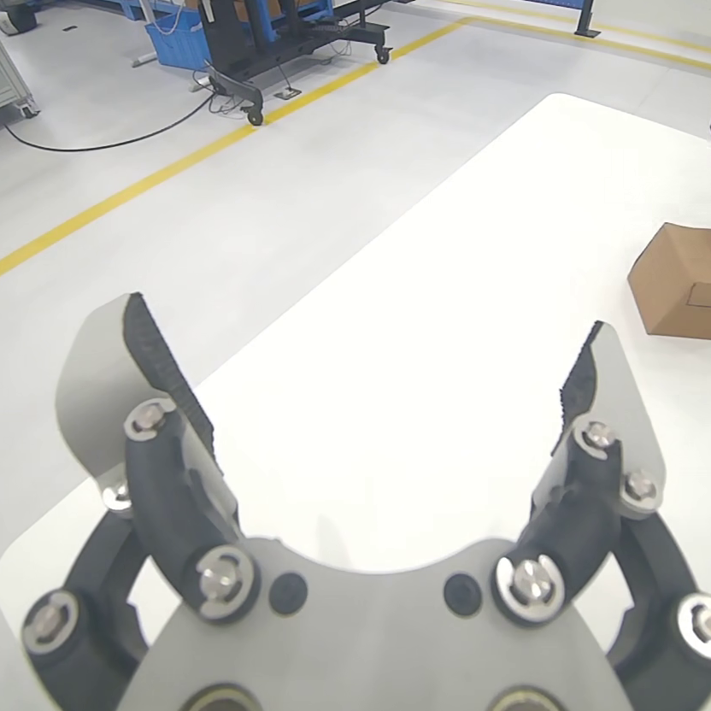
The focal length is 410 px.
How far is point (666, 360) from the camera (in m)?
0.393
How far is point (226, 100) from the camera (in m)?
2.208
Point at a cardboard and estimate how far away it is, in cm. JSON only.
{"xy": [696, 281], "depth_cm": 35.0}
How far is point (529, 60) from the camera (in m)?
2.410
